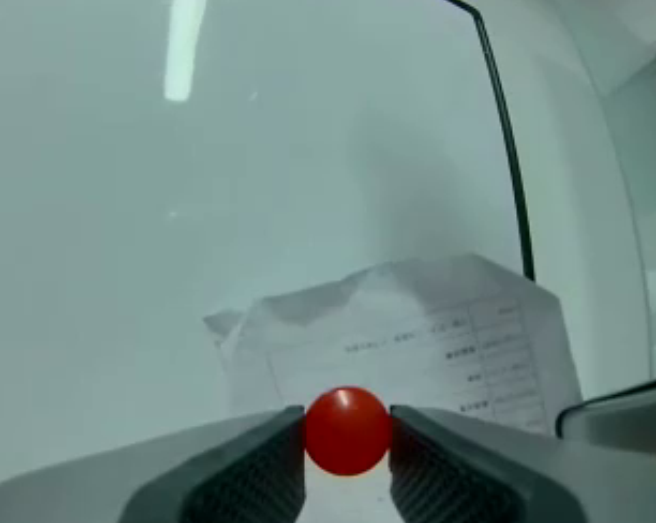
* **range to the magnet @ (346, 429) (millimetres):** 103
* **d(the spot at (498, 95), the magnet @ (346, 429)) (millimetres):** 458
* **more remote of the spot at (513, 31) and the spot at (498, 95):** spot at (513, 31)
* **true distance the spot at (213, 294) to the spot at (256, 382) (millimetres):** 66
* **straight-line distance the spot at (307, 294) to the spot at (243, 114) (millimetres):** 149
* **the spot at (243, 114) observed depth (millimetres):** 236
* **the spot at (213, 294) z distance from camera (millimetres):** 211
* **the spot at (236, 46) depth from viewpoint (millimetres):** 242
